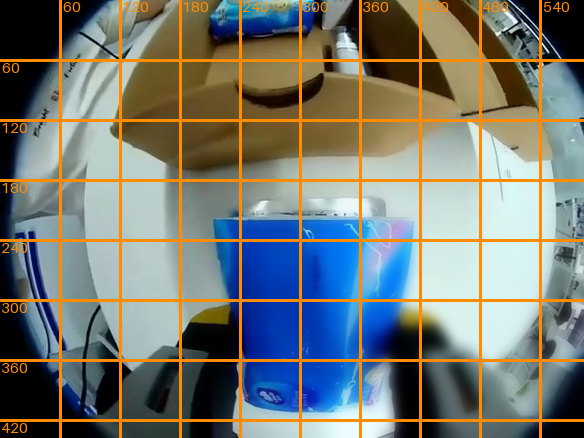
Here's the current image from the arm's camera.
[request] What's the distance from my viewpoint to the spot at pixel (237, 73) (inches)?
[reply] roughly 5.0 in
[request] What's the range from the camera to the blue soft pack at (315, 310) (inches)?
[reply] roughly 2.8 in
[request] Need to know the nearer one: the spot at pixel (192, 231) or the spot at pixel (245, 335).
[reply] the spot at pixel (245, 335)
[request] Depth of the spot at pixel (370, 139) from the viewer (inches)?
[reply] roughly 3.9 in
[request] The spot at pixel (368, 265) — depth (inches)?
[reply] roughly 2.8 in
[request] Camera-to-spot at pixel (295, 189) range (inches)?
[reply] roughly 5.4 in
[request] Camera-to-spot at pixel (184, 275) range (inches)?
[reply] roughly 5.2 in
